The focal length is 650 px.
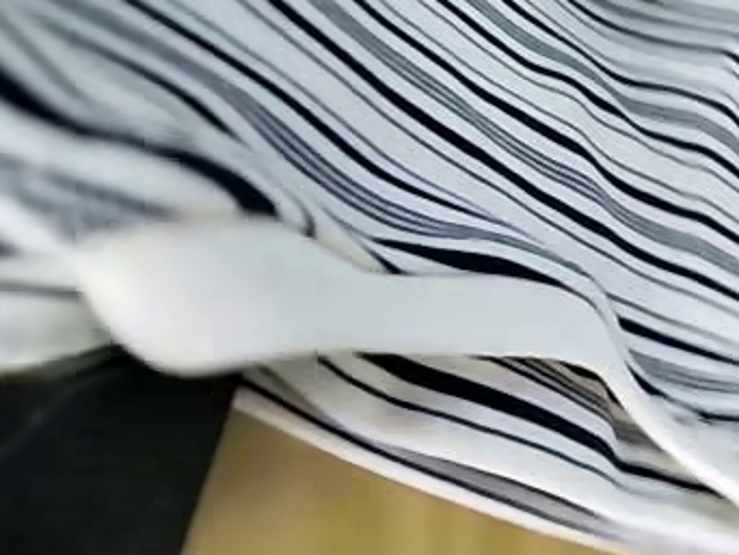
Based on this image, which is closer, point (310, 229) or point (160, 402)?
point (160, 402)

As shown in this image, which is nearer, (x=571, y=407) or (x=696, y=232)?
(x=571, y=407)

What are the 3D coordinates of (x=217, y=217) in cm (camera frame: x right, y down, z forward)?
(-2.0, -0.8, 9.6)

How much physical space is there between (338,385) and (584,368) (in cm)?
4.6

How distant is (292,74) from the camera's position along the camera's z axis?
14.1 centimetres

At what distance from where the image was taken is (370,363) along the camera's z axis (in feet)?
0.348

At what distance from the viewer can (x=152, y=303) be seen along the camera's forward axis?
0.077 m

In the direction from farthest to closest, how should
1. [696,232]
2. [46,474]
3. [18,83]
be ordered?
[696,232] > [18,83] > [46,474]

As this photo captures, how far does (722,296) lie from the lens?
0.646 ft

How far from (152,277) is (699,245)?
0.586 ft

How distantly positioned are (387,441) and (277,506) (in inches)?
0.79

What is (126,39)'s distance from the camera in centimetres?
12.5

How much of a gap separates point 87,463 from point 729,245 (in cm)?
20.4

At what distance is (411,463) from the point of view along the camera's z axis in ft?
0.372

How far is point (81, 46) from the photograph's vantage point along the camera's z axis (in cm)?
12.0

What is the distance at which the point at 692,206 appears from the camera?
0.204 meters

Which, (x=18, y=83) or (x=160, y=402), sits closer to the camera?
(x=160, y=402)

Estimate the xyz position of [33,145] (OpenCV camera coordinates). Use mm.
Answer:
(-46, -19, 106)

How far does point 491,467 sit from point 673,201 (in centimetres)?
13.2

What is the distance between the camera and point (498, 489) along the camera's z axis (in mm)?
112

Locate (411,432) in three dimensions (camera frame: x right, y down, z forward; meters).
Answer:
(0.007, 0.026, 0.109)

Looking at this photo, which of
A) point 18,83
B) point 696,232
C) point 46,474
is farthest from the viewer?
point 696,232

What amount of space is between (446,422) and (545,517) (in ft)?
0.109
